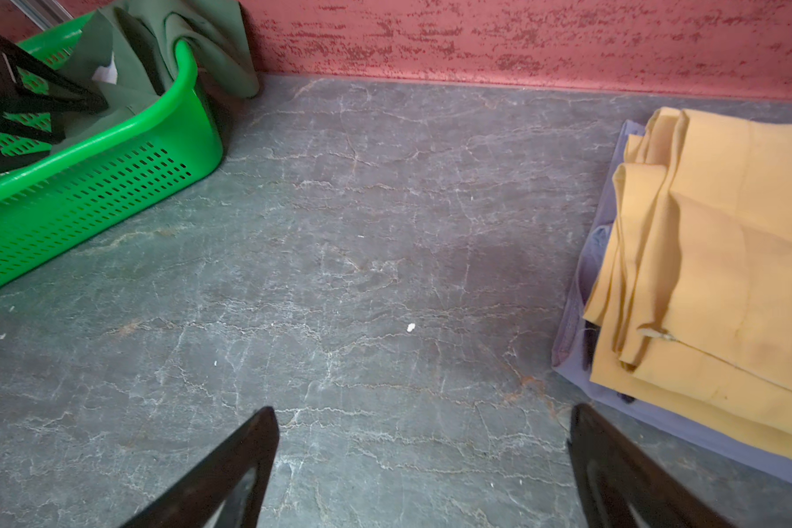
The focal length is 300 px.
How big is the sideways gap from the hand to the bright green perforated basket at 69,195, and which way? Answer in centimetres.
33.8 cm left
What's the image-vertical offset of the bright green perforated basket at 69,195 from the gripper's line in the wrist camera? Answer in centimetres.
1.0 cm up
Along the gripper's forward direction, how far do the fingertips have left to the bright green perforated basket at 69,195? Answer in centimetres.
About 21.3 cm
